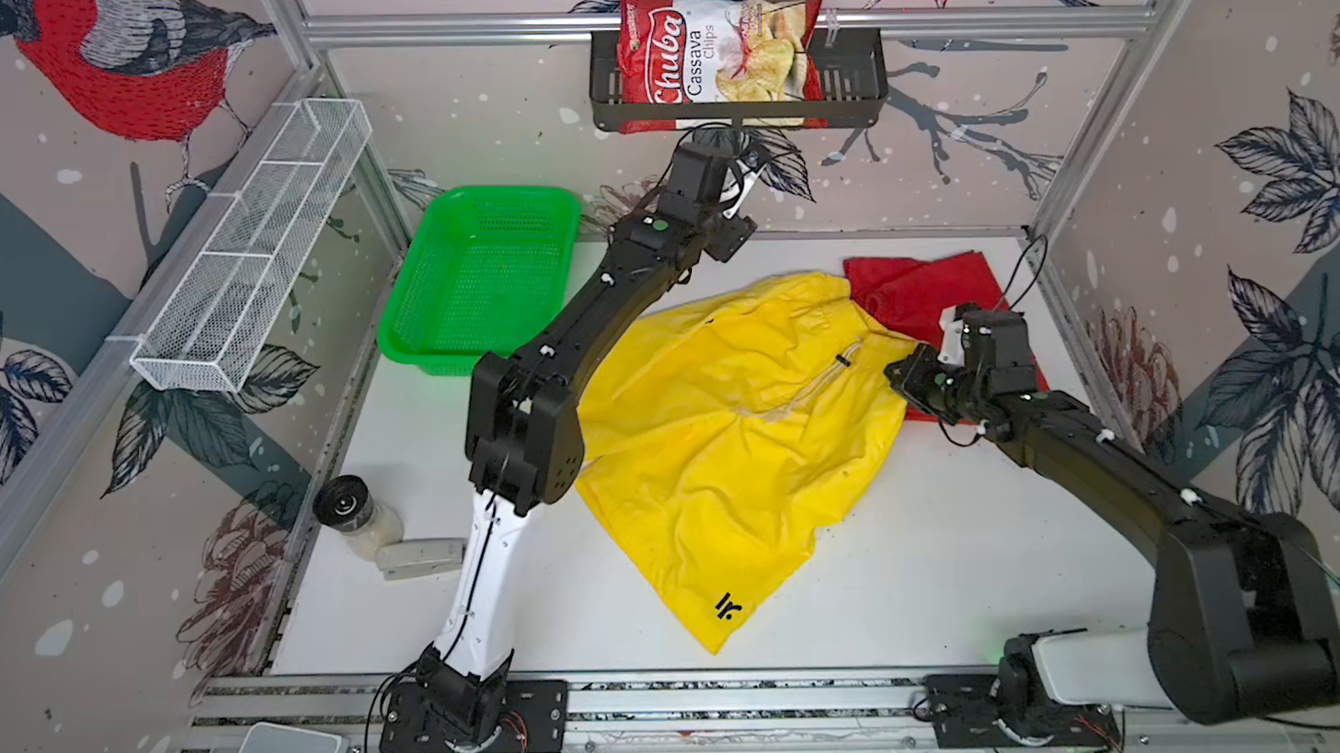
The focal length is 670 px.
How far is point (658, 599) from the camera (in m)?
0.83
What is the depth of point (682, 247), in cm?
69.0
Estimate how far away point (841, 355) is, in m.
1.01
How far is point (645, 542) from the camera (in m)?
0.87
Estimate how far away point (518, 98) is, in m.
1.06
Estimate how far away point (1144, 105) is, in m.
1.01
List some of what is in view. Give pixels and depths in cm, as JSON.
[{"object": "white wire mesh basket", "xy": [314, 144], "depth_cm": 92.9}, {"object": "red Chuba chips bag", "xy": [687, 63], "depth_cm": 89.2}, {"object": "black-capped white bottle", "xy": [344, 502], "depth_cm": 79.2}]
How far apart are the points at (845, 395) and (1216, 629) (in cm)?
55.2
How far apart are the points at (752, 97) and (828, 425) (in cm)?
46.7
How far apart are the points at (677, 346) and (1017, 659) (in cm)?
56.9
